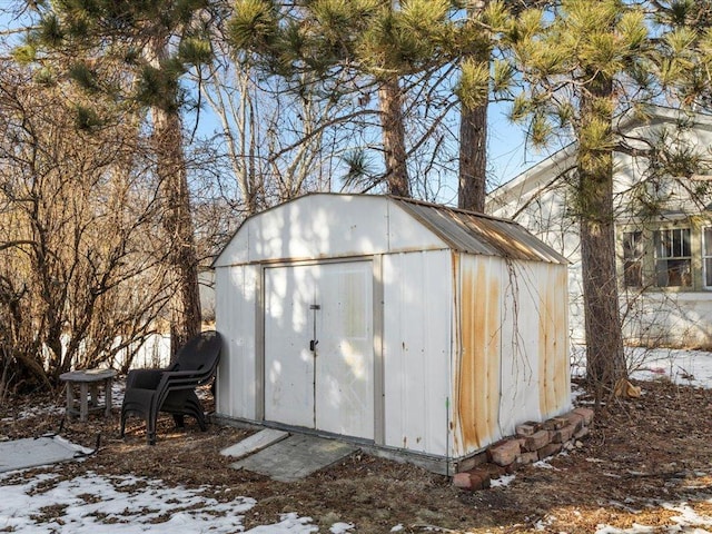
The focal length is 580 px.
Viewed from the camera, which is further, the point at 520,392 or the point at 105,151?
the point at 105,151

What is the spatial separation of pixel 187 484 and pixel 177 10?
3962 millimetres

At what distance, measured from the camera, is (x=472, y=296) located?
4555mm

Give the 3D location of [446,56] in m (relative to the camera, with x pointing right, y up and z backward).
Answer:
(0.80, 1.85, -5.09)

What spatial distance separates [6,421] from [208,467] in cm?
309

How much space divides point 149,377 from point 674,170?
5.36 m

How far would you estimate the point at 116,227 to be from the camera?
304 inches

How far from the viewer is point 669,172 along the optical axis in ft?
17.0

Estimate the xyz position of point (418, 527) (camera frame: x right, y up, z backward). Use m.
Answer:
(0.38, -1.57, -3.49)

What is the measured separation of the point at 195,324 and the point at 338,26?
5456 mm

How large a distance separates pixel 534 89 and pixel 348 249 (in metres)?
2.13

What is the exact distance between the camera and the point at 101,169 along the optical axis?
25.2 feet

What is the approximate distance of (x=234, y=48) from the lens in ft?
16.3

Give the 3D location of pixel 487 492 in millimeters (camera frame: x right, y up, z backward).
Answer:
(939, -1604, -4121)

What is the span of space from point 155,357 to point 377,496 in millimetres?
6446

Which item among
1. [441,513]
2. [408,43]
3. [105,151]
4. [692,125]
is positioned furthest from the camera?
[105,151]

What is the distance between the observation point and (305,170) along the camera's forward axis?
1384cm

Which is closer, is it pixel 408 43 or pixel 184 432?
pixel 408 43

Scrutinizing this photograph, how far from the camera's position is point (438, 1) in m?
4.51

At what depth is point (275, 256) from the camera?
5.70 meters

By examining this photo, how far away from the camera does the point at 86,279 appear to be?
7.66 metres

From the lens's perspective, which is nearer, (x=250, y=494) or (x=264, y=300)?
(x=250, y=494)

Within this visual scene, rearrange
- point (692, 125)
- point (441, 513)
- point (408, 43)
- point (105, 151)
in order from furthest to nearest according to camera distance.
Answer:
point (105, 151)
point (692, 125)
point (408, 43)
point (441, 513)
